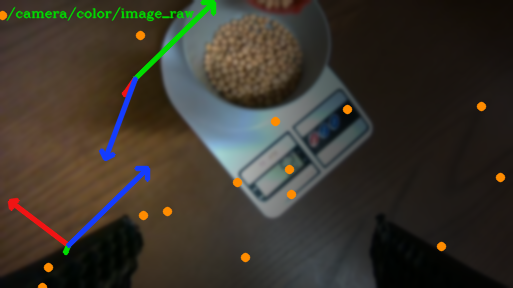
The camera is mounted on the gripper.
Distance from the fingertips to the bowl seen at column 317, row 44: 18.6 cm.
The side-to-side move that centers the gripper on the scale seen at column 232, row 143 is 2.5 cm to the left.
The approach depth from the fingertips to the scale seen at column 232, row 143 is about 16.0 cm.
